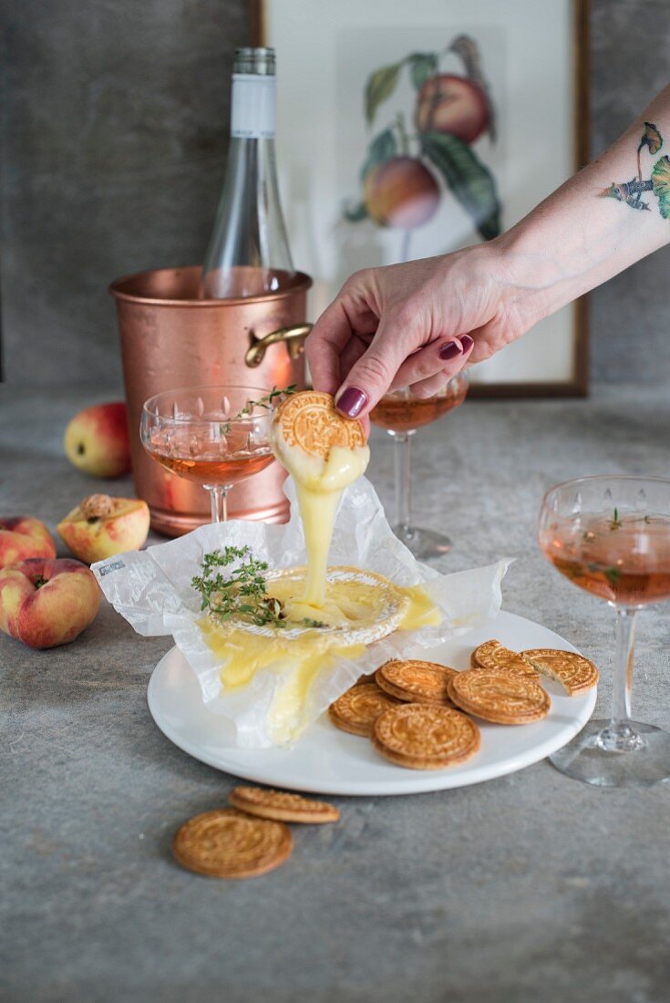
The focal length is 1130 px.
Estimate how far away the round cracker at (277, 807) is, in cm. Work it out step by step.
Edges: (228, 797), (339, 818)
True size: about 9.0 cm
Size in pixels = sqrt((339 - 228)^2 + (818 - 797)^2) = 113 px
Depth = focal length * true size / size in pixels = 1130 * 9.0 / 113 = 90.0 cm
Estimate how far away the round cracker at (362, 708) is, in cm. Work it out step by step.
Edges: (376, 684), (335, 727)
True size: about 5.5 cm
Size in pixels = sqrt((376 - 335)^2 + (727 - 684)^2) = 59 px
Depth = focal length * true size / size in pixels = 1130 * 5.5 / 59 = 105.3 cm
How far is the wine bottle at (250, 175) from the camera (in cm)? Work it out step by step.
Edges: (247, 48), (247, 297)
True size: about 38.9 cm
Size in pixels = 297 - 48 = 249 px
Depth = focal length * true size / size in pixels = 1130 * 38.9 / 249 = 176.5 cm
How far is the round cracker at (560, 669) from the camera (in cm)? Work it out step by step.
Edges: (531, 649), (590, 689)
True size: about 6.9 cm
Size in pixels = sqrt((590 - 531)^2 + (689 - 649)^2) = 71 px
Depth = focal length * true size / size in pixels = 1130 * 6.9 / 71 = 109.8 cm
